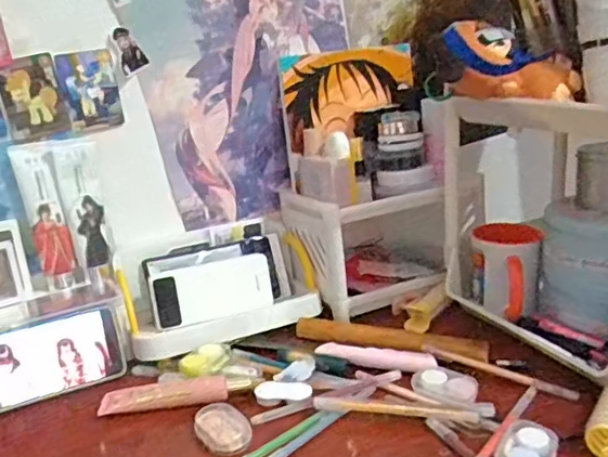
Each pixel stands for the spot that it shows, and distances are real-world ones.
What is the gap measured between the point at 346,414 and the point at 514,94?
1.100 feet

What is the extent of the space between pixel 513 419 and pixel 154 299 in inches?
16.29

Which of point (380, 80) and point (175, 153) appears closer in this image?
point (175, 153)

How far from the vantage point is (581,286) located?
62.9 cm

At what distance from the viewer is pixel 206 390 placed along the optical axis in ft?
1.933

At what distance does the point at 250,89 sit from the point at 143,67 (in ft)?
0.453

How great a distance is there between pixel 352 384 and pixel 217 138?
0.355m

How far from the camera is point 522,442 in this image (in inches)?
19.31

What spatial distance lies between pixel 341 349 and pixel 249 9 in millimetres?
423

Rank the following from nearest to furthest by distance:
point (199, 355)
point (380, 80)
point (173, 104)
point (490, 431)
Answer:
point (490, 431) → point (199, 355) → point (173, 104) → point (380, 80)

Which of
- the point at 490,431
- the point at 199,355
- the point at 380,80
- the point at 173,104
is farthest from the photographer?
the point at 380,80

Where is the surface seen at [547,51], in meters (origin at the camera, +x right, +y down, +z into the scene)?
(0.248, -0.180, 0.617)

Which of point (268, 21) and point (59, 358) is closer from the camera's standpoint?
point (59, 358)

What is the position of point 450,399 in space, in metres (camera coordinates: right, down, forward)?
(0.134, 0.156, 0.553)

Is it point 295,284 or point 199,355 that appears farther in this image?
point 295,284

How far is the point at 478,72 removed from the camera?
1.903ft

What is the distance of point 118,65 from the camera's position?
0.690 meters

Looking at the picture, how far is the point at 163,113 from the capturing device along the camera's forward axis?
728 mm

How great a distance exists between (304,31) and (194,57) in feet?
0.506

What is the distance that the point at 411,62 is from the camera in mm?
836

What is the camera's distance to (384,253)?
0.855 meters

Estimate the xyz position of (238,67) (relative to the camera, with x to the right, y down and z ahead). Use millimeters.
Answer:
(-81, -201, 754)

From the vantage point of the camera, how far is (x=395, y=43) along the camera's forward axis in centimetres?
83.6
